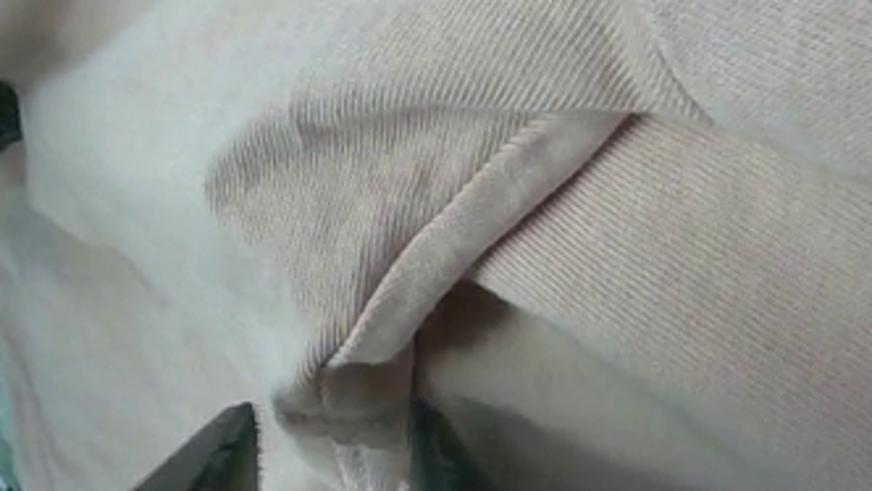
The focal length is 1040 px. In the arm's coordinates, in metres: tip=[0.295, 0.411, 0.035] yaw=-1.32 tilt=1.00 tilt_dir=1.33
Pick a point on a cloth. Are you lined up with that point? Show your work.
Cloth: pixel (657, 74)
Going straight down, the gripper lands at: (331, 433)
Offset right in the image ≈ 0.045 m
Offset up in the image ≈ 0.060 m
Image right, in the arm's axes = (cos(yaw), sin(yaw)) = (cos(-1.32), sin(-1.32)) = (0.248, -0.969)
Image up, in the arm's axes = (-sin(yaw), cos(yaw)) = (0.969, 0.248)
Move = offset right × image right + offset up × image up = 0.045 × (0.248, -0.969) + 0.060 × (0.969, 0.248) = (0.069, -0.029) m
New position = tip + move = (0.295, 0.411) + (0.069, -0.029) = (0.364, 0.382) m
Distance to move = √(0.069² + (-0.029)²) = 0.075 m
Lined up (within 0.02 m)? 0.075 ≥ 0.02, so no
